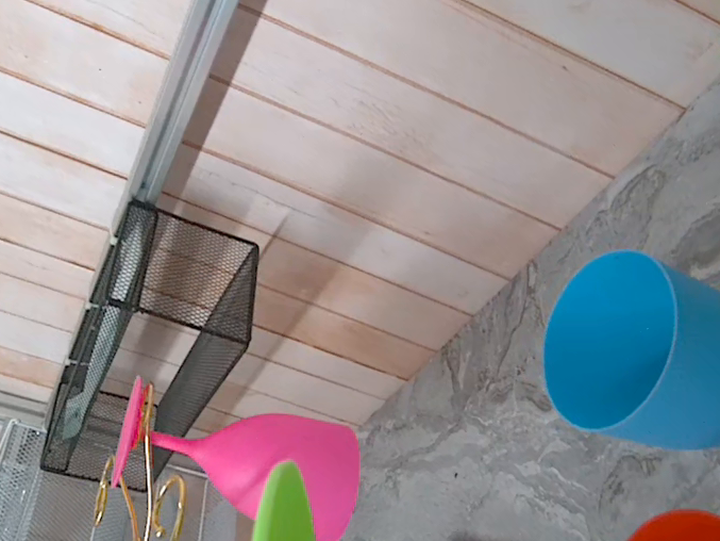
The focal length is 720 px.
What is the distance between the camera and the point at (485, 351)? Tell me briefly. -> The scene depth at the point at (485, 351) is 75.2 cm.
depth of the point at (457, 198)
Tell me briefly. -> The point at (457, 198) sits 70.3 cm from the camera.
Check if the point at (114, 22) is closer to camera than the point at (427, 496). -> Yep
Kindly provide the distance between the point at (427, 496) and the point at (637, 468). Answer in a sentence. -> The direct distance between the point at (427, 496) and the point at (637, 468) works out to 27.1 cm.
